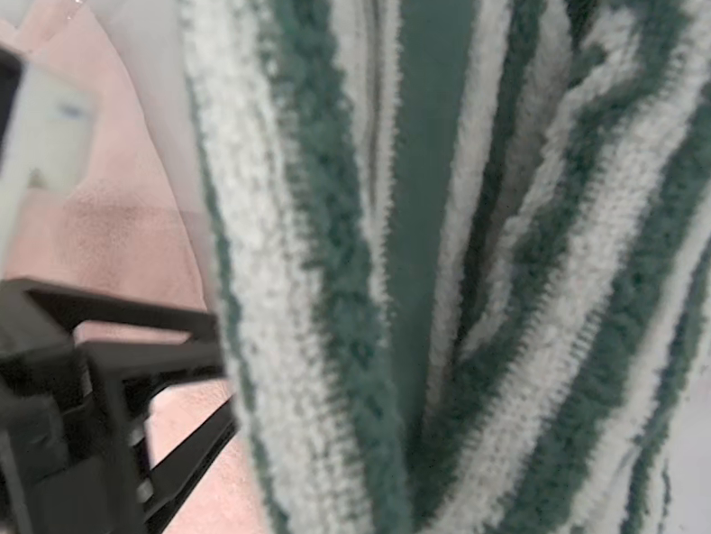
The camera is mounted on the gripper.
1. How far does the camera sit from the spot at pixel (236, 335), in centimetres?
7.1 centimetres
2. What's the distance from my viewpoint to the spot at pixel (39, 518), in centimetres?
17.0 centimetres
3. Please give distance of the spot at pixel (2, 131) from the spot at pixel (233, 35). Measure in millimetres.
129 millimetres
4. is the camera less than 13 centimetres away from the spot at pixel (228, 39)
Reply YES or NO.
YES
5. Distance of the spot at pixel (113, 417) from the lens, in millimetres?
182 millimetres
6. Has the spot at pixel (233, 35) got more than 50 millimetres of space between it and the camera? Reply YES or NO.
YES
